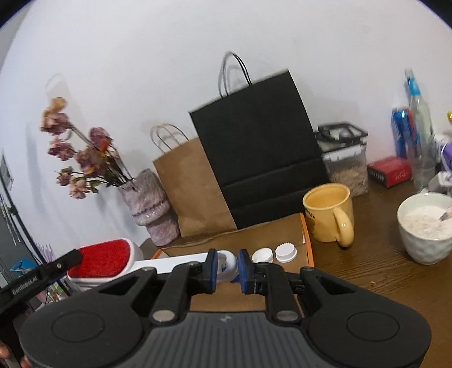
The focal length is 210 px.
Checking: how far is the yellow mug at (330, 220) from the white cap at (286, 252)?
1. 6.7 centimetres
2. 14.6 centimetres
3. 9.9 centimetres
3
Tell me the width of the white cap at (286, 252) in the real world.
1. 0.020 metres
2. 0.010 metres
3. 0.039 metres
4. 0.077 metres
3
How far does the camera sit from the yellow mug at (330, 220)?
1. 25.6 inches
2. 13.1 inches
2
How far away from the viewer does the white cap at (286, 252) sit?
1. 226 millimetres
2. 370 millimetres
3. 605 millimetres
2
